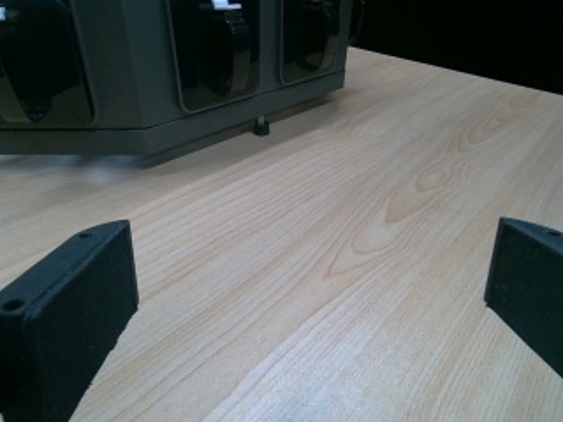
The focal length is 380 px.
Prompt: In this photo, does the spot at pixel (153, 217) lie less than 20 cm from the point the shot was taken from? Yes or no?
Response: No

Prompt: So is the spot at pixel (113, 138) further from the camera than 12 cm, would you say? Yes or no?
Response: Yes

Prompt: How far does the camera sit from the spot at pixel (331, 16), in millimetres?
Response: 336 mm

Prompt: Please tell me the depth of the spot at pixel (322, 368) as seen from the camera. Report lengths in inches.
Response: 6.8 in

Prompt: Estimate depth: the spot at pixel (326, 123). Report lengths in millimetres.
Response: 390 mm

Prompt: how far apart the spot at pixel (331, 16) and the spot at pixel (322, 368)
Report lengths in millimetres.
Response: 293 mm

